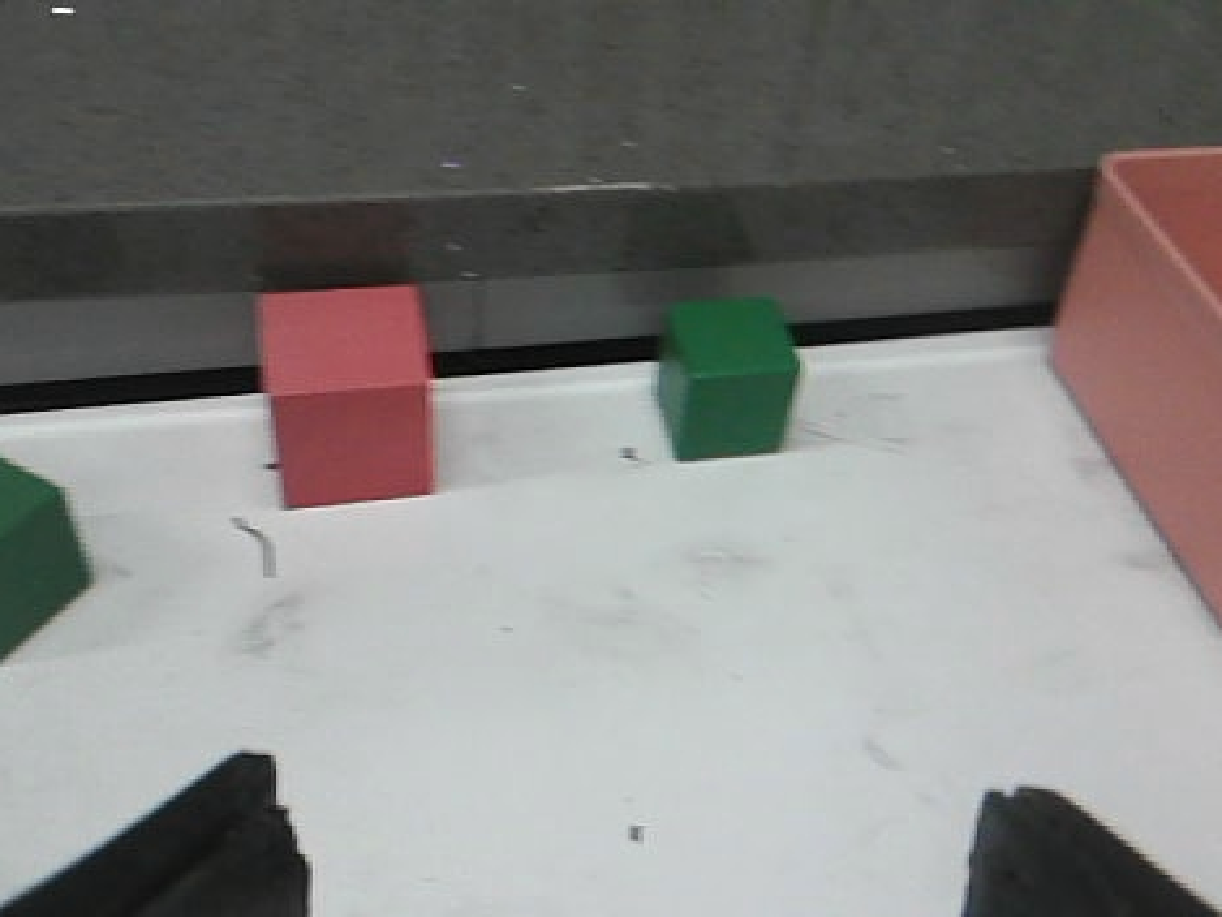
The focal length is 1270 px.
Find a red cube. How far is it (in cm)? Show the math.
Pixel: (342, 352)
Edges: (338, 290), (359, 500)
Size in the image = sqrt((359 - 338)**2 + (500 - 290)**2) = 211 px
Real size ~ 8.2 cm
Depth = focal length * real size / size in the image = 1270 * 8.2 / 211 = 49.4 cm
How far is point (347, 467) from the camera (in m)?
0.496
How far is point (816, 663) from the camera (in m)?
0.480
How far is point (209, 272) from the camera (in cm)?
50.0
